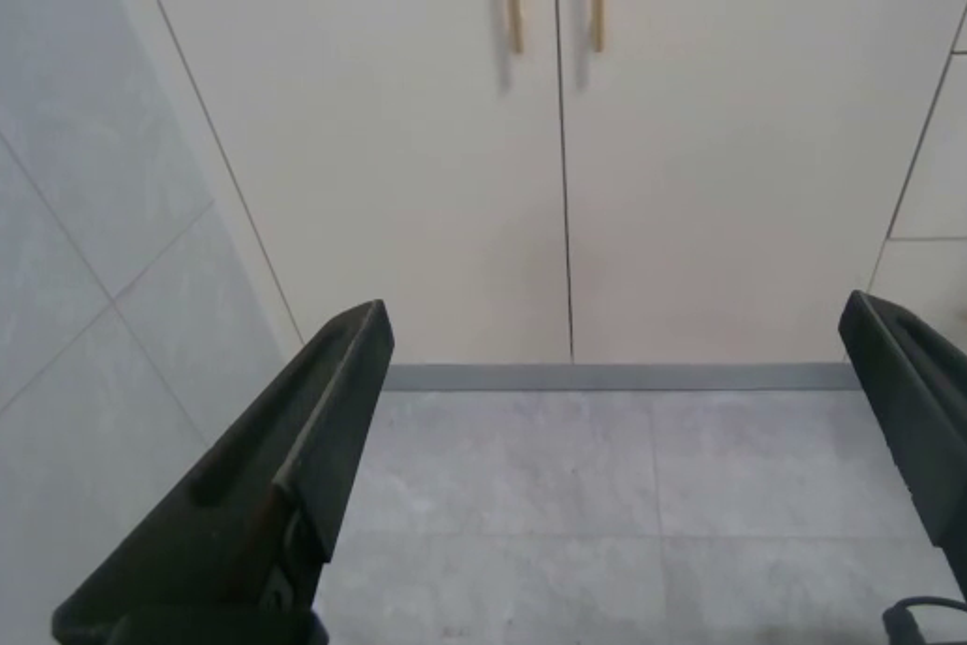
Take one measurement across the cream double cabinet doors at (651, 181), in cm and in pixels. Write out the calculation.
Real size ≈ 83.3 cm
Edge pixels: (236, 181), (904, 181)
Apparent size = 904 - 236 = 668 px
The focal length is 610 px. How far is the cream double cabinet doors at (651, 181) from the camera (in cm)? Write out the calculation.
Depth = focal length * real size / apparent size = 610 * 83.3 / 668 = 76.1 cm
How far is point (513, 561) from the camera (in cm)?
82.8
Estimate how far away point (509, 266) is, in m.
0.84
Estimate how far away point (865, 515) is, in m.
0.87
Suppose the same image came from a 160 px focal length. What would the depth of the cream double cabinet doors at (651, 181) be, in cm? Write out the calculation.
Depth = focal length * real size / apparent size = 160 * 83.3 / 668 = 20.0 cm
